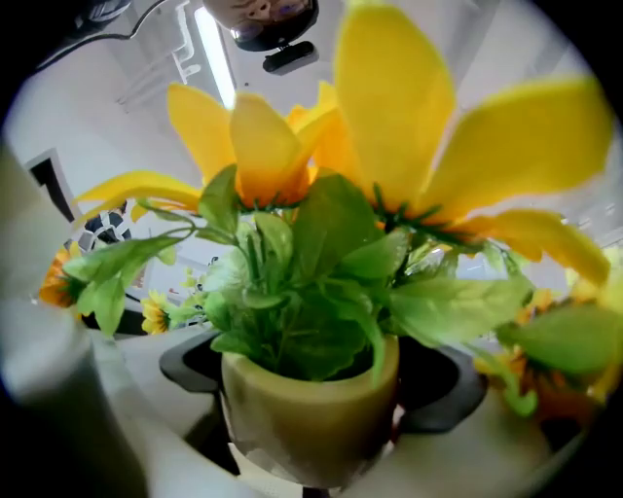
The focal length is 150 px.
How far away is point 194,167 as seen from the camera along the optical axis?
6.686ft
